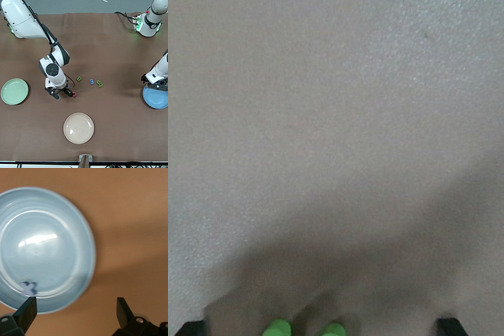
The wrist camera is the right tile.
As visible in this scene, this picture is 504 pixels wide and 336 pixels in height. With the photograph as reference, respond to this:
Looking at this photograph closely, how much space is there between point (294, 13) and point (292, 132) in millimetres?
40

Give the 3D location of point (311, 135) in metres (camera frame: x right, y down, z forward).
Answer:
(-0.008, -0.011, 0.140)

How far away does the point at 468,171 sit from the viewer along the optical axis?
135mm

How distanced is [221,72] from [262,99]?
0.057 feet

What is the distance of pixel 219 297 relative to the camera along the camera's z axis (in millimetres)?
148

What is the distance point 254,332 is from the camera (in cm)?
14.8

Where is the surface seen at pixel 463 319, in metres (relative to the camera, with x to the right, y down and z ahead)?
(0.046, 0.055, 0.139)

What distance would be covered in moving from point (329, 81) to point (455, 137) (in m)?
0.047

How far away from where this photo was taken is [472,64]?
0.132m

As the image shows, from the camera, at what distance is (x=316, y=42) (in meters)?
0.137

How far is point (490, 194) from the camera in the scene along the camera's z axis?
5.30 inches

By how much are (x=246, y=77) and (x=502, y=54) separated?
8.7 centimetres

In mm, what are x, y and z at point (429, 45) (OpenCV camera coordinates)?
(32, -41, 133)

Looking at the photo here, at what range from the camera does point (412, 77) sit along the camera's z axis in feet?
0.441

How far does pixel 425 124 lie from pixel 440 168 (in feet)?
0.053

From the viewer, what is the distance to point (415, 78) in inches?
5.28

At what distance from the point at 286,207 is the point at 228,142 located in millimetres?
31

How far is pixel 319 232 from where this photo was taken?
14.2cm
